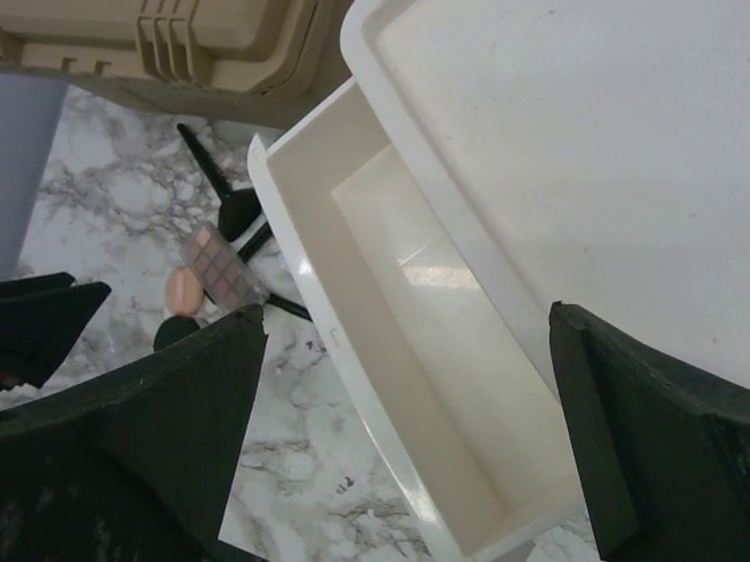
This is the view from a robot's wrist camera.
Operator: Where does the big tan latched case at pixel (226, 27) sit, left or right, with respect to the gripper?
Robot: The big tan latched case lies to the gripper's left.
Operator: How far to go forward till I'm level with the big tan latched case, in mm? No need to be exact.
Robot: Projected onto the approach axis, the distance from the fingertips to the big tan latched case comes to 265 mm.
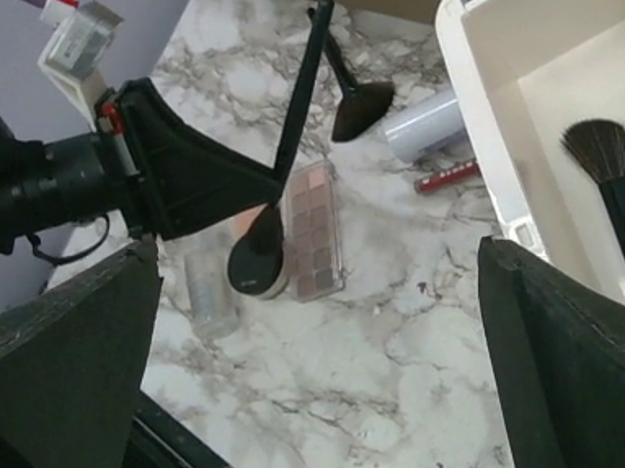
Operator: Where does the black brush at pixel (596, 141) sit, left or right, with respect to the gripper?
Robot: The black brush at pixel (596, 141) lies to the gripper's right.
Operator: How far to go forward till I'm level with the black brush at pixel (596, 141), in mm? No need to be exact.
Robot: Projected onto the approach axis, the distance from the fingertips to the black brush at pixel (596, 141) comes to 119 mm.
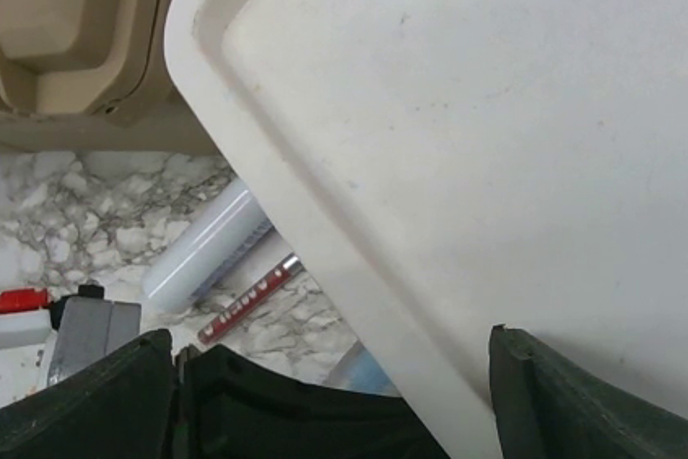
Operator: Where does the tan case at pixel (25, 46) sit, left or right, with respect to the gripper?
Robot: The tan case lies to the gripper's left.
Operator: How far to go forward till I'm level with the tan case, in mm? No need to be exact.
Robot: Projected onto the approach axis, the distance from the fingertips to the tan case comes to 202 mm.
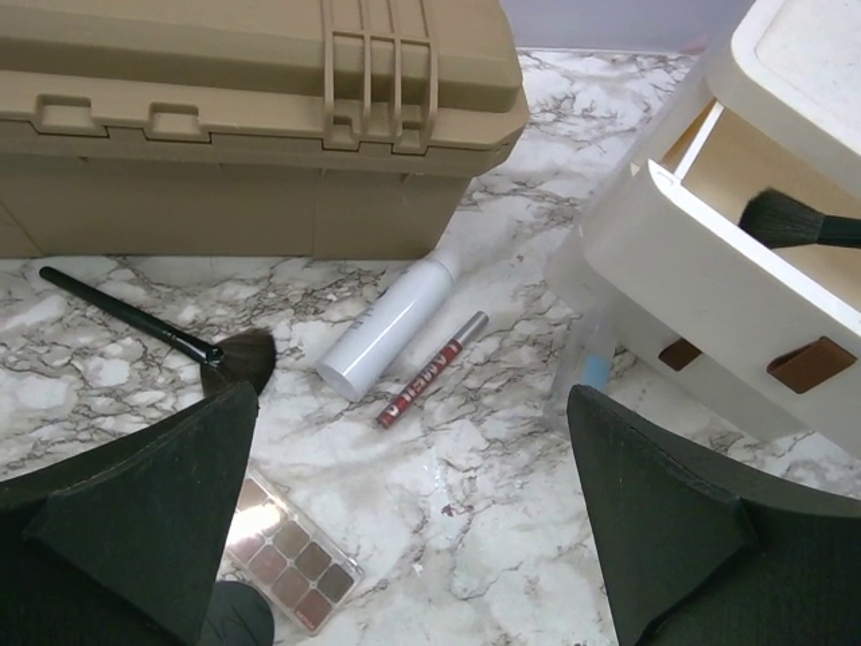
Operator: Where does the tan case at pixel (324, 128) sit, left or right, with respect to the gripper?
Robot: The tan case lies to the gripper's left.
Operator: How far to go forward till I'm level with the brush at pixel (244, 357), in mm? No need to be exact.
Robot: Projected onto the approach axis, the distance from the fingertips to the brush at pixel (244, 357) comes to 160 mm.
